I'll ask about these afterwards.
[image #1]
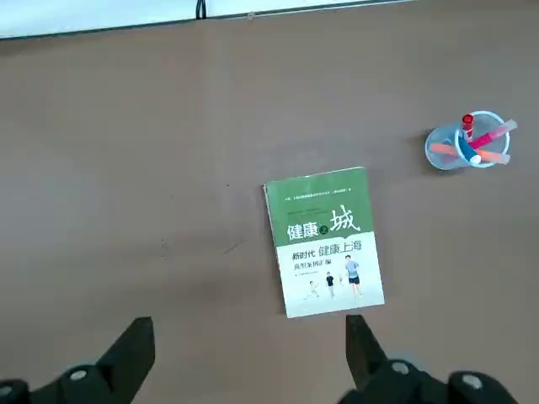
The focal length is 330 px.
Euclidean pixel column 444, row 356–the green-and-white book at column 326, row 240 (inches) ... 12.9
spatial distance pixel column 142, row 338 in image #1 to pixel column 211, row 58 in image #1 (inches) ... 22.5
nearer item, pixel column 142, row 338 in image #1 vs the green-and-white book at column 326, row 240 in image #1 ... pixel column 142, row 338 in image #1
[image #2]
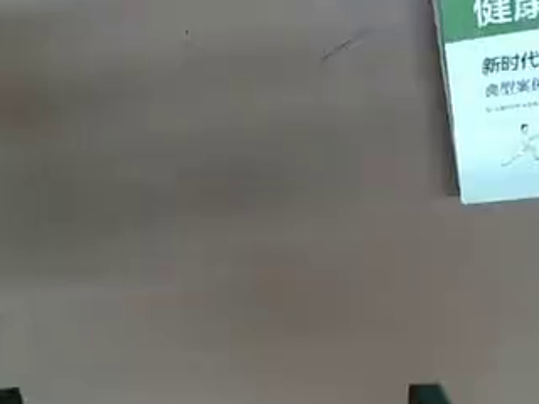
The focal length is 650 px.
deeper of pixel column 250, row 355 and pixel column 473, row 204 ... pixel column 250, row 355
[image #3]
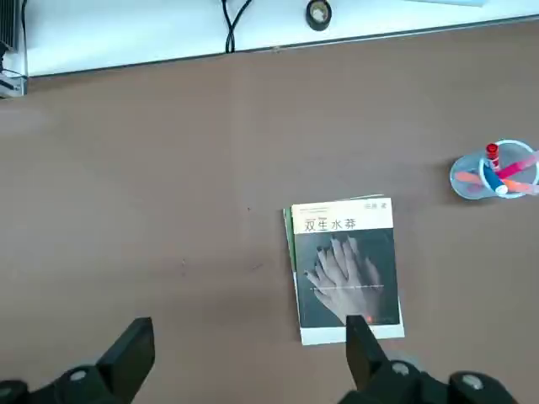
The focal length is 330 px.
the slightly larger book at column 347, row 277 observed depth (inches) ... 21.5
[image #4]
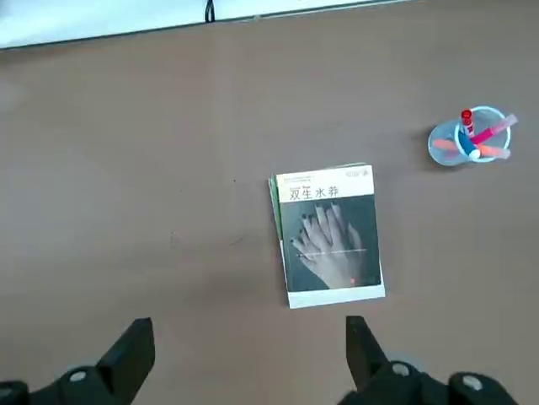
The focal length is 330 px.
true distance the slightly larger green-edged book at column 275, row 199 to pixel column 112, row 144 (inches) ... 13.3
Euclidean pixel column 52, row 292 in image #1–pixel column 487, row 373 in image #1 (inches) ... 32.5
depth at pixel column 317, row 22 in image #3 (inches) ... 24.2
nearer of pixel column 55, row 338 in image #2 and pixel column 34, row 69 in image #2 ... pixel column 34, row 69 in image #2
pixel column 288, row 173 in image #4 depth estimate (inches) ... 22.5
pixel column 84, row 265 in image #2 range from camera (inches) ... 24.9
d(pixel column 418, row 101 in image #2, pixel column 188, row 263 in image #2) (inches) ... 10.1
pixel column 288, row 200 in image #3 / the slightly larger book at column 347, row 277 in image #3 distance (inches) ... 6.9
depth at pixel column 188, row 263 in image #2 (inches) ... 24.1
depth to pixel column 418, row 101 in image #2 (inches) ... 20.8
